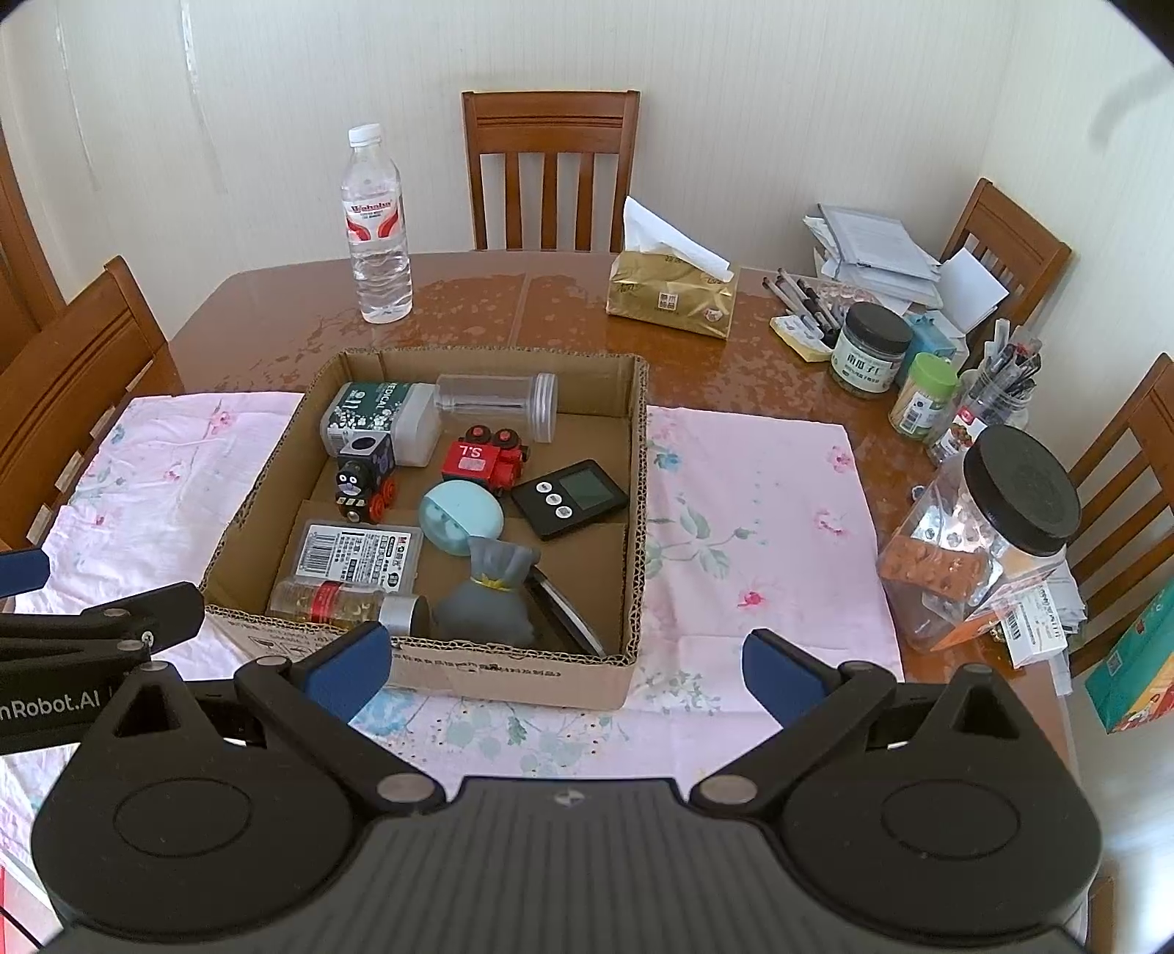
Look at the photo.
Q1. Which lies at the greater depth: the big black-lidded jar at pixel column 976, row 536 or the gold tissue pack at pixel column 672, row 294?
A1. The gold tissue pack.

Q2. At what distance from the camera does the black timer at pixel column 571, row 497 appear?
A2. 36.9 centimetres.

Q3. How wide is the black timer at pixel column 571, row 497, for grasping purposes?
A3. 6.9 centimetres.

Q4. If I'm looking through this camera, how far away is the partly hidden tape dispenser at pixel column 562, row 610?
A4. 29.2 centimetres.

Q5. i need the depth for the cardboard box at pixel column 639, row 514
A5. 30.1 centimetres.

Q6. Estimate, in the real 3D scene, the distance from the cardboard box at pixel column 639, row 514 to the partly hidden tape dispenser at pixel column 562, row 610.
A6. 6.7 centimetres.

